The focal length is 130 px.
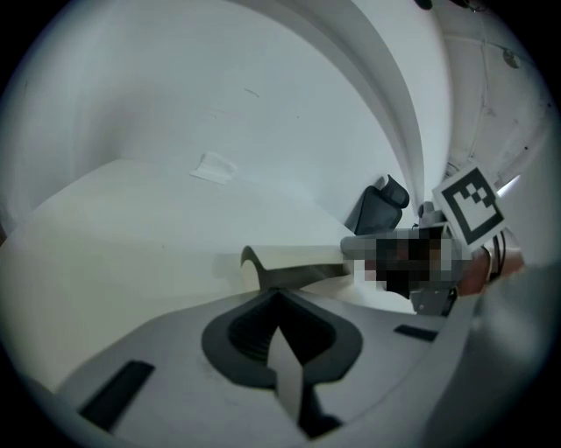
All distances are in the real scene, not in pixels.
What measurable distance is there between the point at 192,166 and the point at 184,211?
0.786 feet

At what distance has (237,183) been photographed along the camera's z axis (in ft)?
1.301

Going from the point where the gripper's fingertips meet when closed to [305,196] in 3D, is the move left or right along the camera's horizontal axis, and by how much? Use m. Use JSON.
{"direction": "right", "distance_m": 0.111}

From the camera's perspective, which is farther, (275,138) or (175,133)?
(275,138)

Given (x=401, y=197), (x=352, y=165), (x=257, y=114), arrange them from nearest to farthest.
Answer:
(x=257, y=114) < (x=352, y=165) < (x=401, y=197)

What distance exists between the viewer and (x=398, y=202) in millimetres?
858

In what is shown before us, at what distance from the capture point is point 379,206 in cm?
86.7

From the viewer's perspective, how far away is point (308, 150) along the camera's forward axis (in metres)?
0.480

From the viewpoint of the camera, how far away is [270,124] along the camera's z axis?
0.369 m

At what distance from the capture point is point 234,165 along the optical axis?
0.399 meters

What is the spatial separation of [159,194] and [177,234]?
12.0cm

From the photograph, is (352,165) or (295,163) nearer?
(295,163)

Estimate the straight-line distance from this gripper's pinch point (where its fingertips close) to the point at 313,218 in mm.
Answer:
341

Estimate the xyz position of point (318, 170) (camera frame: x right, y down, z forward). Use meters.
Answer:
(0.172, -0.242, 0.559)

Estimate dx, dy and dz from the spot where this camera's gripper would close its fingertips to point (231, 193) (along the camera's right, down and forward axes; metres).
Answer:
(-0.132, -0.130, 0.211)

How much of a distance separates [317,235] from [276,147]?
1.086ft

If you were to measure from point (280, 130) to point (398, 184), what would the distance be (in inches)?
39.68

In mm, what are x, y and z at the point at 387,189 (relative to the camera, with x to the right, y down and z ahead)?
(795, -255, 805)

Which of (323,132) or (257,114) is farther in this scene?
(323,132)

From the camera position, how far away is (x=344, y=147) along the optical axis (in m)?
0.542

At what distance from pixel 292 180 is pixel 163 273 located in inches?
20.28

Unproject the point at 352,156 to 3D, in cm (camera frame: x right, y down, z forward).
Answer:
(37.6, -35.3, 59.3)

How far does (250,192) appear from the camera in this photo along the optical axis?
38.1 cm

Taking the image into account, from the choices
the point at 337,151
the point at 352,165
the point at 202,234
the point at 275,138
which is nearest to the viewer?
the point at 202,234

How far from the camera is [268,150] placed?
0.420 meters

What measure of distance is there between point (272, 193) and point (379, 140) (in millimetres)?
762
